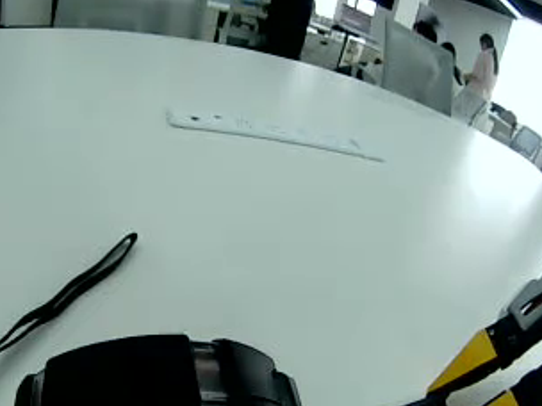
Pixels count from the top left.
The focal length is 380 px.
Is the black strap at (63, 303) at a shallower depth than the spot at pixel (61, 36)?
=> Yes.
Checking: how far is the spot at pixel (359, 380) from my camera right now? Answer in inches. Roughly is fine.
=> Close to 8 in.
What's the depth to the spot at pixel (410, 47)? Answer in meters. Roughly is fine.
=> The spot at pixel (410, 47) sits about 1.36 m away.
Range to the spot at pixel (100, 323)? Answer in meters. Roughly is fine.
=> About 0.17 m from the camera.
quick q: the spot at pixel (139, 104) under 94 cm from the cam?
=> Yes.
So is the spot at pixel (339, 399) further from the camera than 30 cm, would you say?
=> No.
